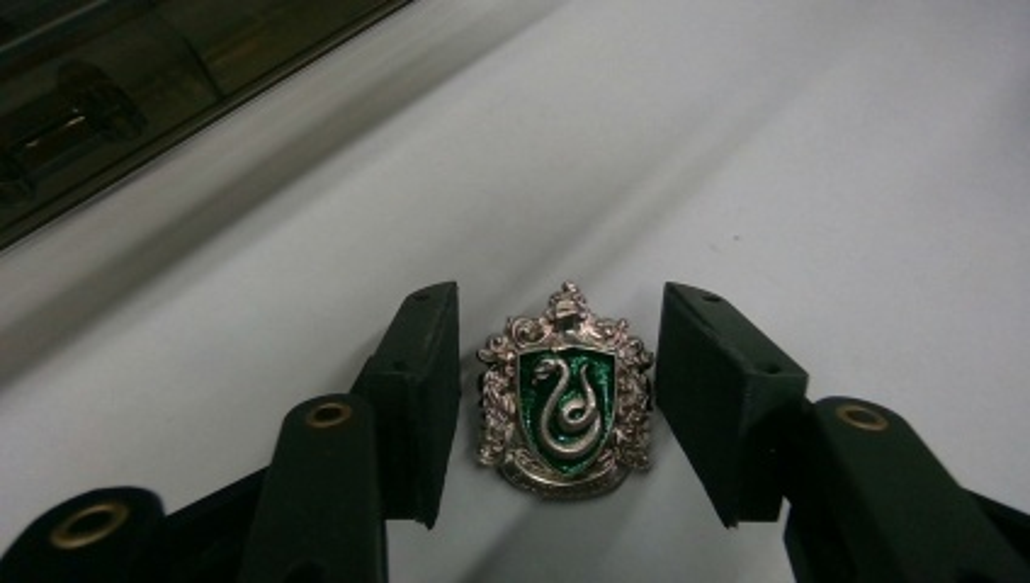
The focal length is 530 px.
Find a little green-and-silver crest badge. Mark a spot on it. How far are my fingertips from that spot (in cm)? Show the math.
Where the fingertips would meet: at (560, 326), depth: about 11.4 cm
Little green-and-silver crest badge: at (567, 389), depth: about 10.2 cm
Ahead = object depth - fingertip depth = 10.2 - 11.4 = -1.2 cm
Right of the fingertips: about 0.0 cm
Down from the fingertips: about 1.1 cm
Distance = sqrt(ahead^2 + right^2 + down^2) = sqrt((-1.2)^2 + 0.0^2 + 1.1^2) = 1.6 cm
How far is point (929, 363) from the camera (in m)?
0.12
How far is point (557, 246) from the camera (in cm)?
12.9
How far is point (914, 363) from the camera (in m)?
0.12
